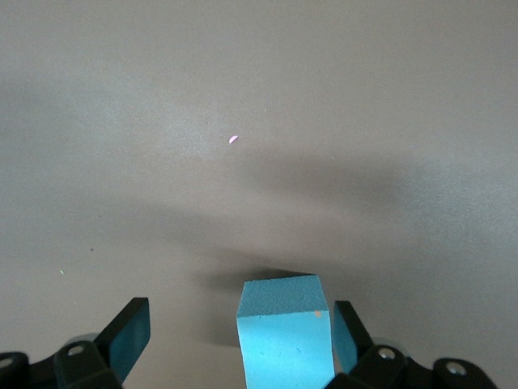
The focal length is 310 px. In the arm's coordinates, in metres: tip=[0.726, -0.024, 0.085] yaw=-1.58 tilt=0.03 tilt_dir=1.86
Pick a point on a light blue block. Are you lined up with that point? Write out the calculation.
Light blue block: pixel (283, 312)
Going straight down, the gripper lands at: (252, 264)
Error right in the image ~ 0.022 m
Error up in the image ~ -0.014 m
Image right, in the arm's axes = (cos(yaw), sin(yaw)) = (cos(-1.58), sin(-1.58)) = (-0.009, -1.000)
Image up, in the arm's axes = (-sin(yaw), cos(yaw)) = (1.000, -0.009)
Move = error right * image right + error up * image up = 0.022 * (-0.009, -1.000) + (-0.014) * (1.000, -0.009) = (-0.014, -0.022) m
Target = tip + move = (0.726, -0.024) + (-0.014, -0.022) = (0.712, -0.046) m
Length of the move = sqrt((-0.014)**2 + (-0.022)**2) = 0.026 m
Lined up (within 0.02 m)? 0.026 >= 0.02, so no
